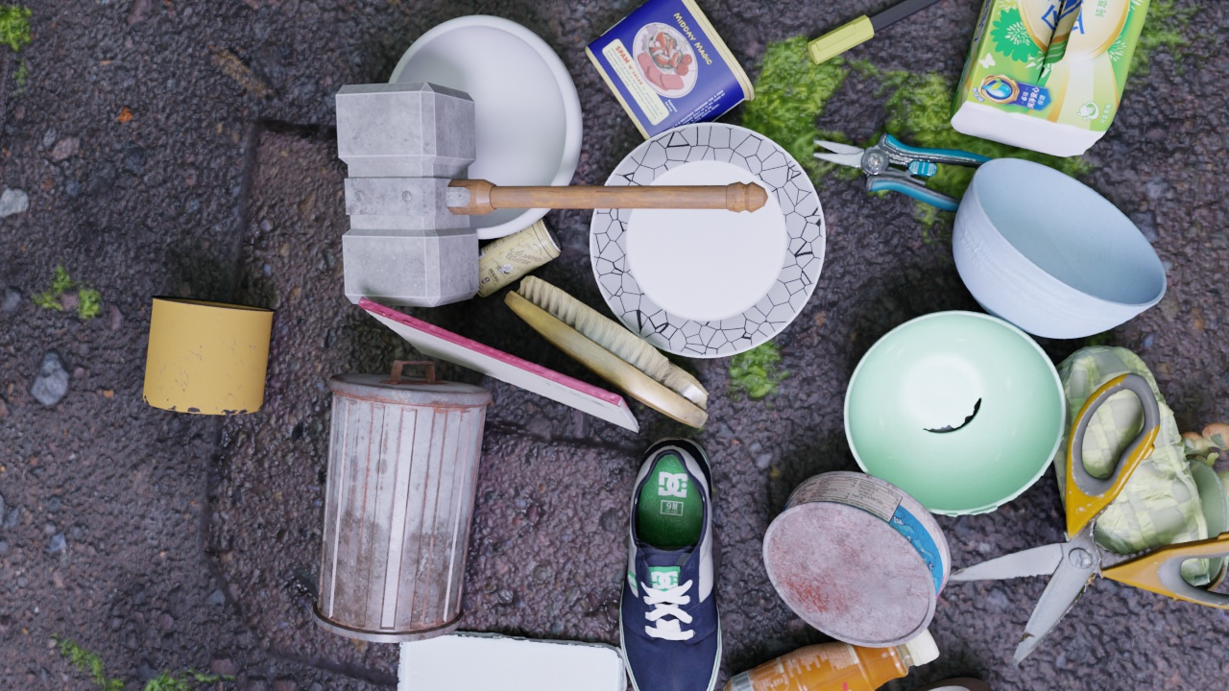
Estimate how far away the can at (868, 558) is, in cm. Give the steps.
Opposite edges: (763, 558), (950, 558)
Actual size: about 14.1 cm
Size in pixels = 950 - 763 = 187 px
Focal length: about 880 px
Depth = focal length * actual size / size in pixels = 880 * 14.1 / 187 = 66.4 cm
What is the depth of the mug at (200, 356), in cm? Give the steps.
Opposite edges: (146, 351), (267, 365)
Actual size: about 10.8 cm
Size in pixels = sqrt((267 - 146)^2 + (365 - 351)^2) = 122 px
Depth = focal length * actual size / size in pixels = 880 * 10.8 / 122 = 77.9 cm
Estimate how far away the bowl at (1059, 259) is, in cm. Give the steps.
Opposite edges: (953, 259), (1160, 259)
Actual size: about 15.2 cm
Size in pixels = 1160 - 953 = 207 px
Depth = focal length * actual size / size in pixels = 880 * 15.2 / 207 = 64.6 cm
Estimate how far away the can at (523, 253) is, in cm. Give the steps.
Opposite edges: (477, 292), (560, 247)
Actual size: about 8.0 cm
Size in pixels = sqrt((560 - 477)^2 + (292 - 247)^2) = 94 px
Depth = focal length * actual size / size in pixels = 880 * 8.0 / 94 = 74.9 cm
